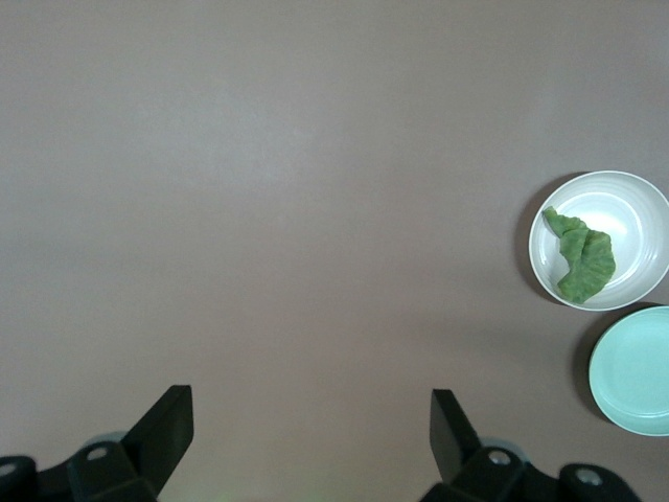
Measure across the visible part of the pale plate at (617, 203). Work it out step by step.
Physical size ~ 19.7 cm
Edges: (598, 172), (598, 310)
Apparent size = 310 - 172 = 138 px
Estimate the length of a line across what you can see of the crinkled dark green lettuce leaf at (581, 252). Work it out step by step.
Physical size ~ 11.5 cm
Edges: (575, 218), (590, 296)
Apparent size = sqrt((590 - 575)**2 + (296 - 218)**2) = 79 px
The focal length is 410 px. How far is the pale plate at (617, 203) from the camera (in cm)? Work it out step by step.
Depth = focal length * physical size / apparent size = 410 * 19.7 / 138 = 58.5 cm
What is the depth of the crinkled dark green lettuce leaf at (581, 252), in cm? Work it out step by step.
Depth = focal length * physical size / apparent size = 410 * 11.5 / 79 = 59.7 cm
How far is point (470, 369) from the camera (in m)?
0.627
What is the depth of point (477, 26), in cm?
56.1
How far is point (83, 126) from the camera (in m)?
0.620
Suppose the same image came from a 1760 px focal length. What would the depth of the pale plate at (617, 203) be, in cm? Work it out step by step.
Depth = focal length * physical size / apparent size = 1760 * 19.7 / 138 = 251.2 cm
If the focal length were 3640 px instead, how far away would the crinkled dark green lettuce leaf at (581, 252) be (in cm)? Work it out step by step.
Depth = focal length * physical size / apparent size = 3640 * 11.5 / 79 = 529.9 cm
